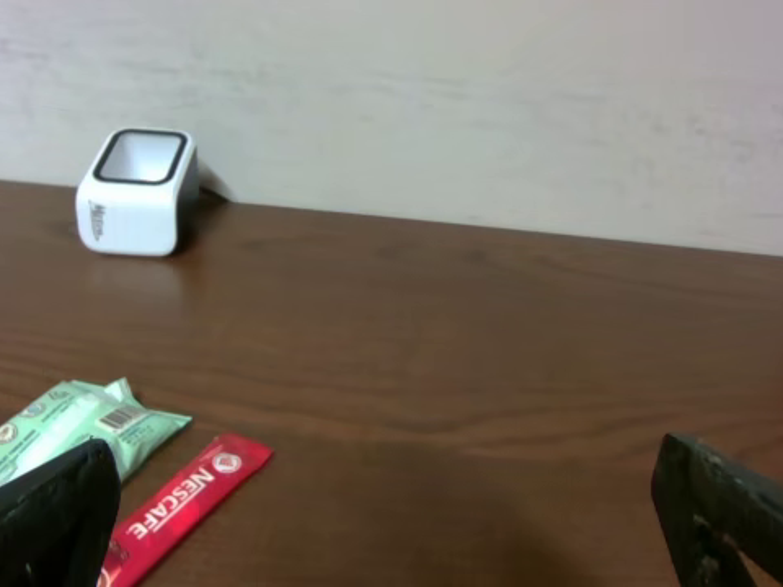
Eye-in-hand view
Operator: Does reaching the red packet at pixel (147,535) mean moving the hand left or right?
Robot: left
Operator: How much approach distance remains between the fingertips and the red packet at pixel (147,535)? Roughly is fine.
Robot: 0.10 metres
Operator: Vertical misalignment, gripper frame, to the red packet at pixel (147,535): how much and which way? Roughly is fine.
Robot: 0.14 metres down
